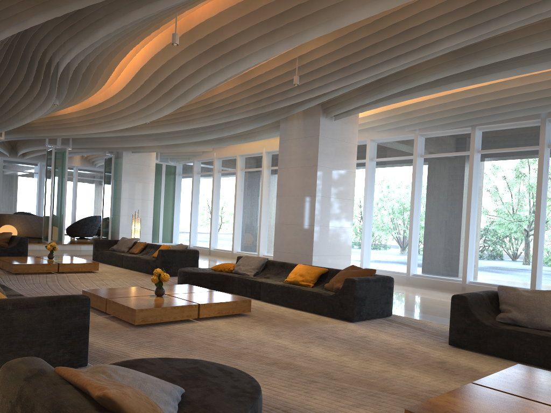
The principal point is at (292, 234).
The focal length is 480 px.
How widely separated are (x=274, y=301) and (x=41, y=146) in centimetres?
1403

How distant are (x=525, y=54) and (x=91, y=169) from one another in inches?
849

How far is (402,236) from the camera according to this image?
11487 mm

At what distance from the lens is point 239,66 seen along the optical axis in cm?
721

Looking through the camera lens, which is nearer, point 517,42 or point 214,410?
point 214,410

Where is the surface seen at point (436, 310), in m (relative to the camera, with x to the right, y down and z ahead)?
(2.32, 1.22, 7.67)

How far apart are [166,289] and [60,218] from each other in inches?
441

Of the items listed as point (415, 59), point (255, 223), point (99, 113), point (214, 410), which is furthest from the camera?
point (255, 223)

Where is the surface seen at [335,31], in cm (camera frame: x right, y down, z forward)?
(62, -288, 678)

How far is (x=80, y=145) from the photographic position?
53.6ft

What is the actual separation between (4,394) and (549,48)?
6.99 m

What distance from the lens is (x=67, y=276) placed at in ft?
30.2

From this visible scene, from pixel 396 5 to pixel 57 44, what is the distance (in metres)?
5.06

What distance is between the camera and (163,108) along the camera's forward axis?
10.6 metres

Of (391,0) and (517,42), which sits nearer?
(391,0)

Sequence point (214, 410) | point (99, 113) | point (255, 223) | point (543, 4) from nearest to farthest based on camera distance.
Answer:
point (214, 410)
point (543, 4)
point (99, 113)
point (255, 223)

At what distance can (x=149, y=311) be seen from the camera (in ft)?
17.4

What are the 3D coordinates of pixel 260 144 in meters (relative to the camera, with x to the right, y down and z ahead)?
(-1.01, -2.84, 15.17)

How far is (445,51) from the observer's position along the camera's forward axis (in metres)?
5.99

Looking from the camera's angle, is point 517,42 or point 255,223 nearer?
point 517,42

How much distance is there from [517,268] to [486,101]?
334cm

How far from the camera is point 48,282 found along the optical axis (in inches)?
329

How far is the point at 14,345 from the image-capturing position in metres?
3.41
